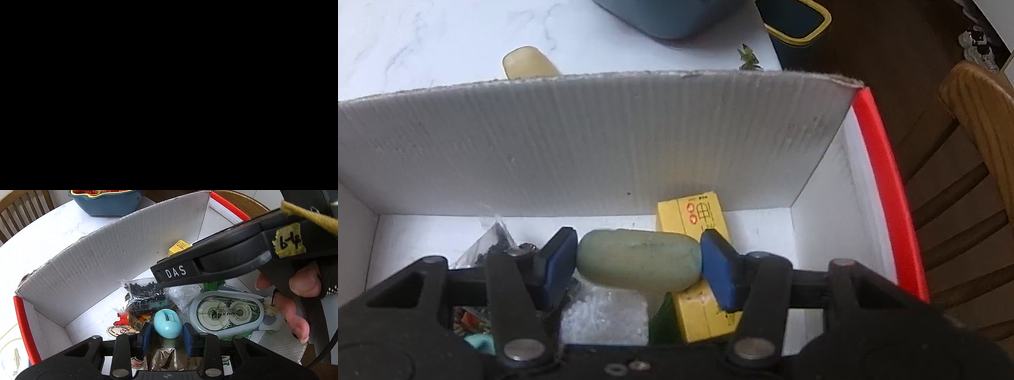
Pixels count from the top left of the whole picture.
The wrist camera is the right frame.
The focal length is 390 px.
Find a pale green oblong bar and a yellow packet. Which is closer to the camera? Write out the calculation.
Pale green oblong bar: pixel (638, 258), depth ≈ 13.8 cm
Yellow packet: pixel (688, 213), depth ≈ 18.6 cm
Compare the depths: 13.8 < 18.6
Closer to the camera: pale green oblong bar
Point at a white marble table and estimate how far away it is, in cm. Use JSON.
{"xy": [387, 25], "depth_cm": 35.2}
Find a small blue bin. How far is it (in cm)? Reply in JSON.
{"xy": [796, 20], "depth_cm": 107.5}
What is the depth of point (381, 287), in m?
0.070
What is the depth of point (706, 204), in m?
0.188
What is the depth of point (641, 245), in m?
0.140
